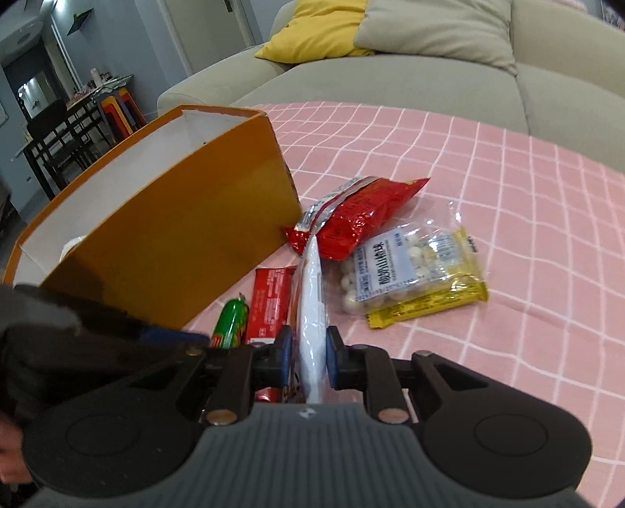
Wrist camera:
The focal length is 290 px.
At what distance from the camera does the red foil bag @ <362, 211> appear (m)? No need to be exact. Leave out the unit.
0.20
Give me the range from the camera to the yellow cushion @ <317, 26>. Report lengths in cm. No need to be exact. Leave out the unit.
67
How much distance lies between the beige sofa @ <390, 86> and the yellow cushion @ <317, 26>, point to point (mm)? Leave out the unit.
468
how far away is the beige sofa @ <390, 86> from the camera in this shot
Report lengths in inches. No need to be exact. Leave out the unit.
18
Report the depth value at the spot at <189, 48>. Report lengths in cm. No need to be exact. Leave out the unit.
171
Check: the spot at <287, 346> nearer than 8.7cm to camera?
no
